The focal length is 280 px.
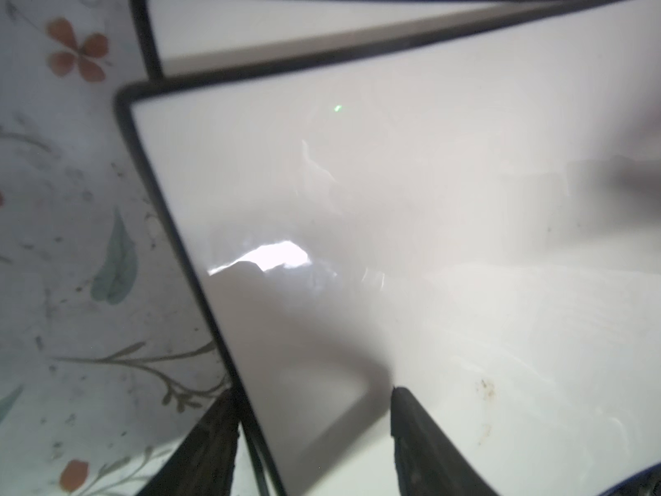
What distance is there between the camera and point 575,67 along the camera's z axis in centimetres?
8.7

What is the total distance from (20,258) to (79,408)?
47 millimetres

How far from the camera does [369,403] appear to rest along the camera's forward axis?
0.104m

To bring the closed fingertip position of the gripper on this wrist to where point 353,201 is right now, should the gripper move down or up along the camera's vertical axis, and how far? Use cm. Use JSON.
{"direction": "up", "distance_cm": 6.2}

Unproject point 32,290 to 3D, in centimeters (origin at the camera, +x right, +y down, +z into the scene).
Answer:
(-8.4, 1.1, 7.5)

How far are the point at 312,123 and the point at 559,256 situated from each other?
0.320 feet

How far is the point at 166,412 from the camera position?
0.311 ft

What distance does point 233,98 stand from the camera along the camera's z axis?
69 mm

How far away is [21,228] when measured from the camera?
2.81 inches

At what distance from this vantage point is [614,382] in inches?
5.14

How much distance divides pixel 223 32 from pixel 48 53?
0.045m

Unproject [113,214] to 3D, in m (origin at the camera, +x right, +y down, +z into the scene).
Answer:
(-0.063, -0.009, 0.078)

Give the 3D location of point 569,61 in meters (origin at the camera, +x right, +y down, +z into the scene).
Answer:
(0.072, -0.053, 0.087)

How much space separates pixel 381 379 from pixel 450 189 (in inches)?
2.58

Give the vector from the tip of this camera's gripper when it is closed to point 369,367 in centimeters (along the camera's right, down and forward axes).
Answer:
(1.8, -1.1, 0.4)

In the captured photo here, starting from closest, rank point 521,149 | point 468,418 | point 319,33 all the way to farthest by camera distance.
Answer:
point 319,33 → point 521,149 → point 468,418

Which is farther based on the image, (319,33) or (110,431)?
(110,431)

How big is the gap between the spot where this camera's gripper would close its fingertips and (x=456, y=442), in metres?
0.065

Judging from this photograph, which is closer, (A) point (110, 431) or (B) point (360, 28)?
(B) point (360, 28)

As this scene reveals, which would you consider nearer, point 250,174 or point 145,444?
point 250,174

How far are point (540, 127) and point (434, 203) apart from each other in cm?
4.1

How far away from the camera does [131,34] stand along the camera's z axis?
0.231ft

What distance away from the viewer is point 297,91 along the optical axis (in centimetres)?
6.7

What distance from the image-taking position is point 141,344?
8.8 cm

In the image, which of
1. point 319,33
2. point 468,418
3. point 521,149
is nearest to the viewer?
point 319,33

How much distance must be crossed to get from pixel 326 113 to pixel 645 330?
0.163 metres

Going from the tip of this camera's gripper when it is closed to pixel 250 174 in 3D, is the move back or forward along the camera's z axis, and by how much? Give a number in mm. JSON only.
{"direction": "back", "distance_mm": 21}
